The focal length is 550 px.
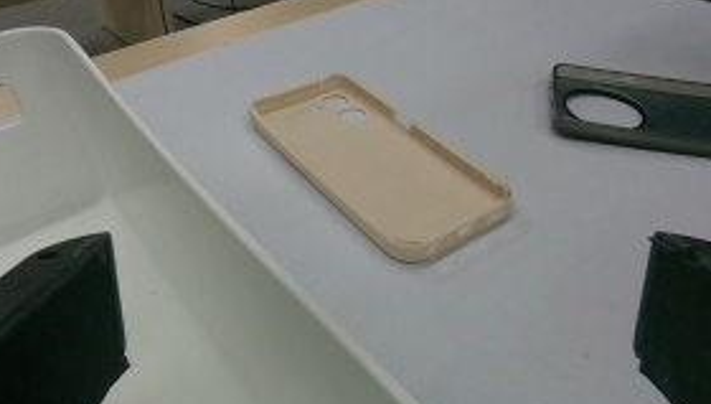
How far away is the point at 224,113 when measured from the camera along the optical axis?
1.215ft

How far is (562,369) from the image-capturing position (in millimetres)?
225

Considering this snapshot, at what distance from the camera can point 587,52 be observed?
45.4 centimetres

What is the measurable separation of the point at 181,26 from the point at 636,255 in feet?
6.828

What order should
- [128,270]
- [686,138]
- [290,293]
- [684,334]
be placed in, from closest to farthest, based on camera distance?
[684,334] → [290,293] → [128,270] → [686,138]

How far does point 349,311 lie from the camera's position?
0.800 feet

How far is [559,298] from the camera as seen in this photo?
0.254 metres

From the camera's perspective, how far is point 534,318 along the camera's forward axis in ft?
0.802

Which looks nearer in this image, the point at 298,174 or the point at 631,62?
the point at 298,174

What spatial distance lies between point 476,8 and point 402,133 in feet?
0.758

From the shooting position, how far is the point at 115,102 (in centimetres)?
19.8

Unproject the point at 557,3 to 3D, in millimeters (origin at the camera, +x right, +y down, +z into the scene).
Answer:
(191, -188, 533)

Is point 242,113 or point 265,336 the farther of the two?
point 242,113

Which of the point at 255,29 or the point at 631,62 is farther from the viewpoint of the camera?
the point at 255,29

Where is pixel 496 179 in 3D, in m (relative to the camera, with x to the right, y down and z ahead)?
(0.078, -0.013, 0.309)

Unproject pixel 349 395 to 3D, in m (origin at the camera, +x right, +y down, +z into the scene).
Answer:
(-0.002, 0.046, 0.130)

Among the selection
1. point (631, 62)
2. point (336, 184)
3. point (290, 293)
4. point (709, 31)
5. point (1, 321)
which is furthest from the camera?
point (709, 31)

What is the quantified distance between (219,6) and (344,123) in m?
2.021

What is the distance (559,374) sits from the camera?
22.3 centimetres

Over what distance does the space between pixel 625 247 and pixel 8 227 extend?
12.24 inches

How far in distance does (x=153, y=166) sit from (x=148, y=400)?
0.091 meters

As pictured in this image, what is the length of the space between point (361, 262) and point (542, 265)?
0.287 feet

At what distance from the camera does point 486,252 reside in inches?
10.81
